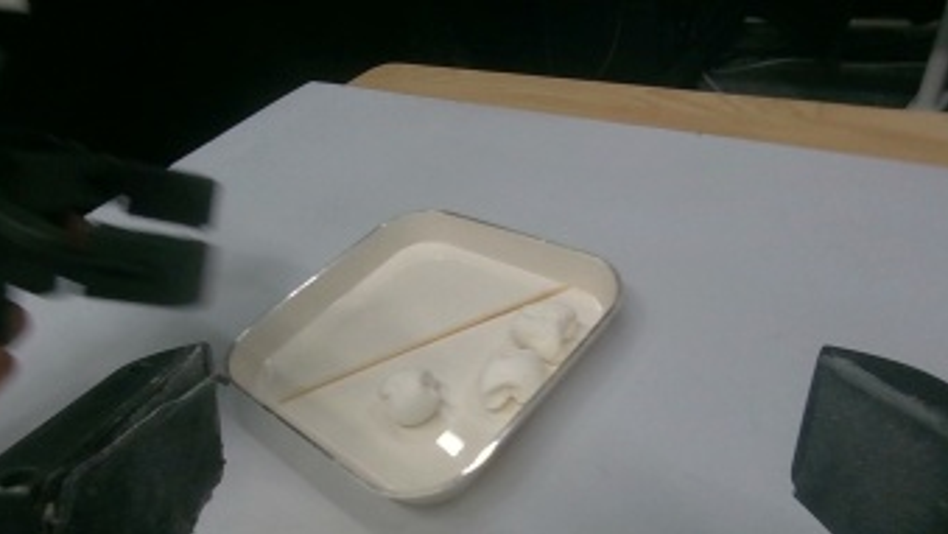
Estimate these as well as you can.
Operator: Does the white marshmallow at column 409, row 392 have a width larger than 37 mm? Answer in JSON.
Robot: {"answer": false}
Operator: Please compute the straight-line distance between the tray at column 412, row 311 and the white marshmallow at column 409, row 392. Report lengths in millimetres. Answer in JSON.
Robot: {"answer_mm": 71}
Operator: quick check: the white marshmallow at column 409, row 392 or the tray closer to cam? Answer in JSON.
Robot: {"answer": "white marshmallow"}
